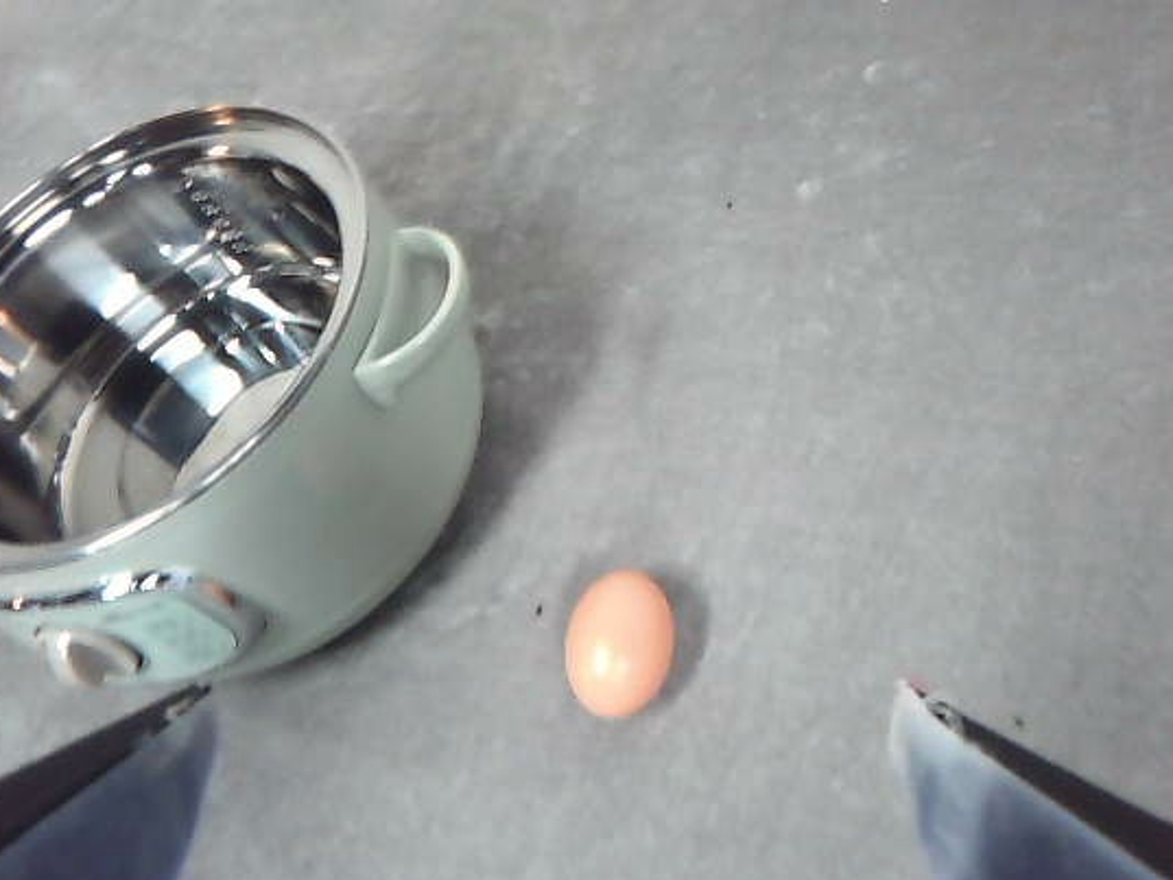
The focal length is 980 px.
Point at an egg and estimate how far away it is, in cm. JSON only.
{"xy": [621, 621], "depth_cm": 37.8}
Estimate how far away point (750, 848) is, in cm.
35.8
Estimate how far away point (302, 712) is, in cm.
44.3
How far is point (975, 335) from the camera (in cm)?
42.5
